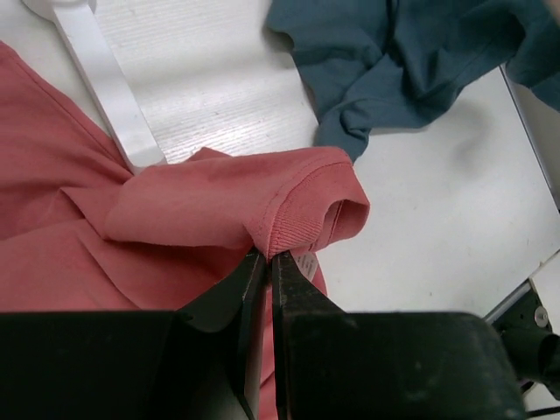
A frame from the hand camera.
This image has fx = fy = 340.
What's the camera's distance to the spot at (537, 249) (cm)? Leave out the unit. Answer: 52.9
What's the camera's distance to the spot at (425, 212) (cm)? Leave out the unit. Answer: 44.6
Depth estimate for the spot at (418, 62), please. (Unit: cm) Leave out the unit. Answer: 41.9
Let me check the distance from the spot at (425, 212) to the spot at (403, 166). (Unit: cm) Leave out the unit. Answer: 6.6
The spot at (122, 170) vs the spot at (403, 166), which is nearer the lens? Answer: spot at (122, 170)
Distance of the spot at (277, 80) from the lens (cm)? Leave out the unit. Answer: 38.3
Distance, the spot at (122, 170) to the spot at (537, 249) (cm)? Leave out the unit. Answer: 59.3
